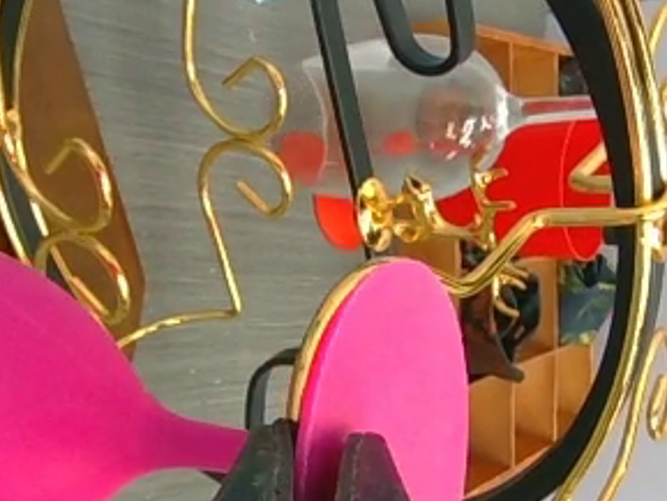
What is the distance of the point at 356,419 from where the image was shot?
144mm

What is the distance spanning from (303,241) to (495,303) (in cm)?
15.6

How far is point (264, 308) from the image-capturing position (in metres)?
0.55

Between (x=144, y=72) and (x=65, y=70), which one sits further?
(x=144, y=72)

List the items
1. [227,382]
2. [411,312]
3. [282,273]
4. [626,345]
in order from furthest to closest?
[282,273], [227,382], [626,345], [411,312]

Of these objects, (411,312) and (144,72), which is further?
(144,72)

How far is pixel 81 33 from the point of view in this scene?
1.444 feet

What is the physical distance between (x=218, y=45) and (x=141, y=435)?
0.38 metres

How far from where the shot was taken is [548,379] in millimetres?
788

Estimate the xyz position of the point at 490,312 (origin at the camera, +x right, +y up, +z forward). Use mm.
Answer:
(110, -45, 639)

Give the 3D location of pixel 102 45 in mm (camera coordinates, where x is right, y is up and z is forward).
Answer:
(-112, 99, 450)

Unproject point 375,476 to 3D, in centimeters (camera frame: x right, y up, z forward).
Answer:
(0.5, -3.0, 11.7)

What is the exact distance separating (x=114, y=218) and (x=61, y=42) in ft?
0.28

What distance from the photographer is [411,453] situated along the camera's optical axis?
0.16m

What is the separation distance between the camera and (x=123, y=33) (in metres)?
0.46

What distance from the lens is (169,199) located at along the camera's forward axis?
48.7 cm

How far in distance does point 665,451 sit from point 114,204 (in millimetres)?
603

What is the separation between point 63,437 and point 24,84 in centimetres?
26.8

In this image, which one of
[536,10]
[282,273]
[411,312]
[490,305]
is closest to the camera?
[411,312]

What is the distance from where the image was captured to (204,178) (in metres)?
0.49

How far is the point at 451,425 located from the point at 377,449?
54mm

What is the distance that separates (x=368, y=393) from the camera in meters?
0.15

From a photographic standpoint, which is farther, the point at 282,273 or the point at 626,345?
the point at 282,273
